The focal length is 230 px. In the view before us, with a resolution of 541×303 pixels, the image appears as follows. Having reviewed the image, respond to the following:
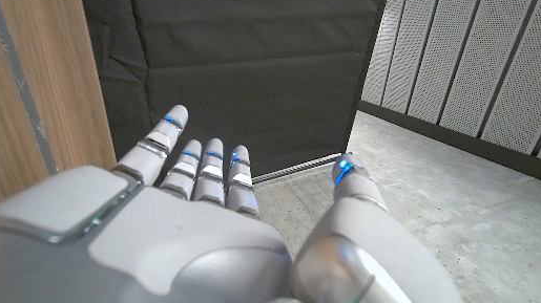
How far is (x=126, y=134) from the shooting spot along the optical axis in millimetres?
552

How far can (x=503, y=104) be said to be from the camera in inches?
44.57

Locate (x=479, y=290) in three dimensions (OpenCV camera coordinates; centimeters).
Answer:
(46.7, 29.0, 56.8)

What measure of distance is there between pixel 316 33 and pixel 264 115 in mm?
286

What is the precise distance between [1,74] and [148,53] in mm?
390

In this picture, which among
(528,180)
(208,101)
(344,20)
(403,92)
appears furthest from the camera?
(403,92)

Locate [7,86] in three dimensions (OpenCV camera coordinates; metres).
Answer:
(-0.208, -0.048, 0.168)

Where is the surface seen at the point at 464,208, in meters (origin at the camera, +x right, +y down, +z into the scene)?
(0.650, 0.175, 0.839)

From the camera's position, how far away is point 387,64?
1.607 metres

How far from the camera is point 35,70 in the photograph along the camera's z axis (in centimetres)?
20.7

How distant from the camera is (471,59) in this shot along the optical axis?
121.3 cm

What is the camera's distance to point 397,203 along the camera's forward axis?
2.726ft

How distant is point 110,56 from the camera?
0.475m

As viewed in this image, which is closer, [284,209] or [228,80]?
[228,80]

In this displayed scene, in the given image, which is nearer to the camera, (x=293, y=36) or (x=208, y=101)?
(x=208, y=101)

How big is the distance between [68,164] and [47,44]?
0.125m

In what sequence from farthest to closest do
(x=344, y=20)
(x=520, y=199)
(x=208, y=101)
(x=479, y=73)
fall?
1. (x=479, y=73)
2. (x=520, y=199)
3. (x=344, y=20)
4. (x=208, y=101)

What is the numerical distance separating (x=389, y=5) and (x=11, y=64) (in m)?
1.855

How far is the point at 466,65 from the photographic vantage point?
4.036ft

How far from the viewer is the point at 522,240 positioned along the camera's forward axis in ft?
2.379

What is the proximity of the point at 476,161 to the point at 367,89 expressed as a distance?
0.806 meters

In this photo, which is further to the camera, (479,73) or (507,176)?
(479,73)

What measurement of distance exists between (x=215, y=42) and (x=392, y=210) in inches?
28.67
